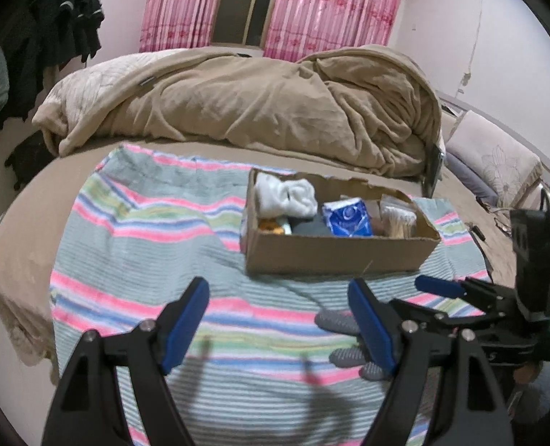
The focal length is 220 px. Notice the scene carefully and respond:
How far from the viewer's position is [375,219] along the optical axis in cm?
28.3

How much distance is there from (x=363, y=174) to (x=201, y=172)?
440mm

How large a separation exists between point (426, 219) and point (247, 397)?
0.320 m

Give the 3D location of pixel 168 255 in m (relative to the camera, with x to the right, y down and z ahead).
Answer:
(-0.129, 0.039, 0.244)

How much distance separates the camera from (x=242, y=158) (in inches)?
19.21

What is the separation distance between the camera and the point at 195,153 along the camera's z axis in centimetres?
46.3

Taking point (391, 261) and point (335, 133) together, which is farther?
point (335, 133)

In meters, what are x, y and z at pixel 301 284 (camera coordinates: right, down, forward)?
(0.029, 0.068, 0.237)

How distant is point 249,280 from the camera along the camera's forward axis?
0.228 m

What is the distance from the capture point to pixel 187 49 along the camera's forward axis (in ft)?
1.596

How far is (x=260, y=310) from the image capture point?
0.682ft

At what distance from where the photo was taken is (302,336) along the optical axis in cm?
19.8

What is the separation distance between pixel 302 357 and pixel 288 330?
0.034 metres

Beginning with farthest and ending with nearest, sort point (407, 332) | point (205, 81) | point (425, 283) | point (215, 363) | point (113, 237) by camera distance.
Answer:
point (205, 81), point (113, 237), point (425, 283), point (215, 363), point (407, 332)

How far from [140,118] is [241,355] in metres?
0.540

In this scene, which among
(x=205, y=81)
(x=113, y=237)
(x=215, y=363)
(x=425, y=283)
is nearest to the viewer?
(x=215, y=363)

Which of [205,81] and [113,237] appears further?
[205,81]

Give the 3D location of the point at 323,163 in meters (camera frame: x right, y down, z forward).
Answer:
(0.127, -0.155, 0.559)

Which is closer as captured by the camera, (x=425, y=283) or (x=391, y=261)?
(x=425, y=283)

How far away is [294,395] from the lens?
123 mm

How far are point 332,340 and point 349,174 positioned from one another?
457 mm

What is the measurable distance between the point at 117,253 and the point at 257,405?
22.6 cm

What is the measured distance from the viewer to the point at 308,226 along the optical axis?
0.258 meters
